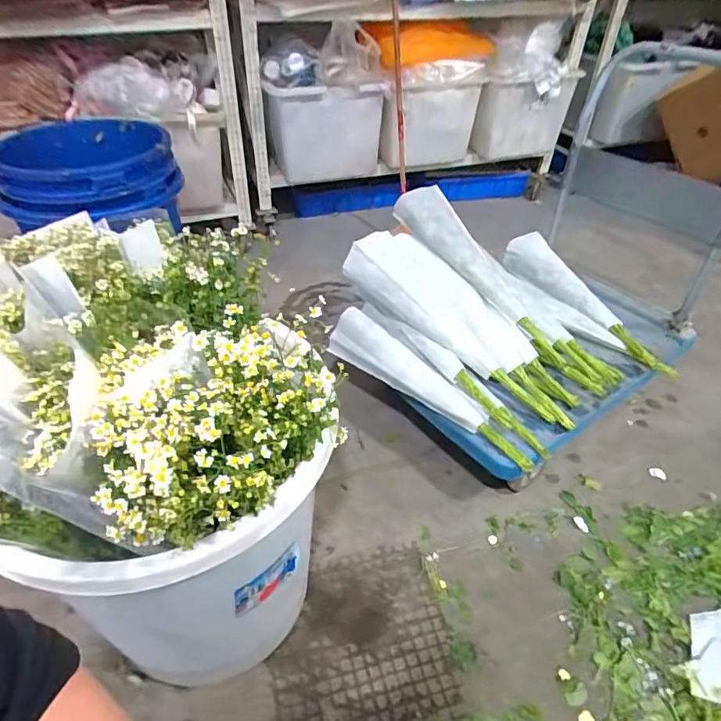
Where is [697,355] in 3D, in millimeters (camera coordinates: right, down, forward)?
(1195, -18, 1776)

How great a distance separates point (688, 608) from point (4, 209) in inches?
76.26

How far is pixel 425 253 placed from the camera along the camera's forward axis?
142.8cm

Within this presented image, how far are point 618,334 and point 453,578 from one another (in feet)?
2.804

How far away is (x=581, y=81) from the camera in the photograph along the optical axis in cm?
230.4

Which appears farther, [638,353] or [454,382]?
[638,353]

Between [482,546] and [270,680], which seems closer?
[270,680]

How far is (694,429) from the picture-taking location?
59.90 inches

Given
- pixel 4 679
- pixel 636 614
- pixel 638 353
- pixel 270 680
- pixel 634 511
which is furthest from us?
pixel 638 353

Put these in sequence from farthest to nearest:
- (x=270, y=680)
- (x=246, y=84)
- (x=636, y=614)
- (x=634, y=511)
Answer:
(x=246, y=84), (x=634, y=511), (x=636, y=614), (x=270, y=680)

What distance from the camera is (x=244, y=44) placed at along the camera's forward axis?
1.789 meters

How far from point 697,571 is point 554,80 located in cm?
209.5

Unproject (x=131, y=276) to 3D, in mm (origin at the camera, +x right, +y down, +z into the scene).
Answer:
(-334, -123, 732)

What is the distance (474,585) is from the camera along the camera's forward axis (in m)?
1.144

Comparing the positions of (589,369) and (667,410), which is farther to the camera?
(667,410)

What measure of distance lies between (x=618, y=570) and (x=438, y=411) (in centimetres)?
55.1

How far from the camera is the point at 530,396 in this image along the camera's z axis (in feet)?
4.172

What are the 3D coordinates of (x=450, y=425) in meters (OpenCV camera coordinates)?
(0.215, 0.155, 1.203)

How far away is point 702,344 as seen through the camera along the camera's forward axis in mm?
1838

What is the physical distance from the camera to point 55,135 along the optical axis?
166.0cm

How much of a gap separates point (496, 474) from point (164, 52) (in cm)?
185.6

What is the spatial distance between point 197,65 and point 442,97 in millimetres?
990

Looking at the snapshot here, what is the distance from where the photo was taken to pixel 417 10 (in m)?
2.016
